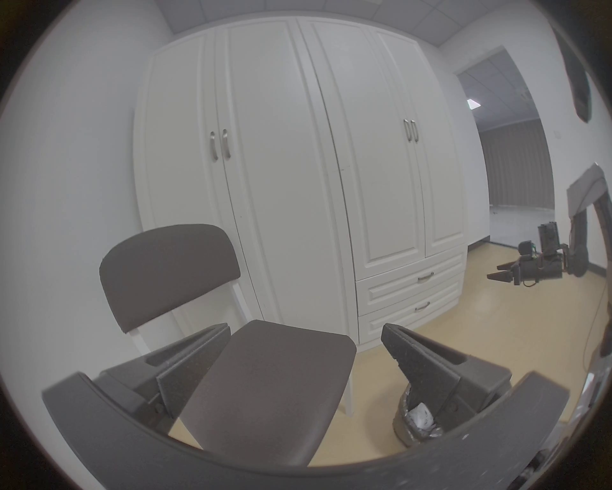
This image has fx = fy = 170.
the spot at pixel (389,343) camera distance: 8.2 centimetres
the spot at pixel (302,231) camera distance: 58.8 centimetres
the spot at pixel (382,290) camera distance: 69.5 centimetres
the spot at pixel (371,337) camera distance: 74.5 centimetres
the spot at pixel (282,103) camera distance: 48.7 centimetres
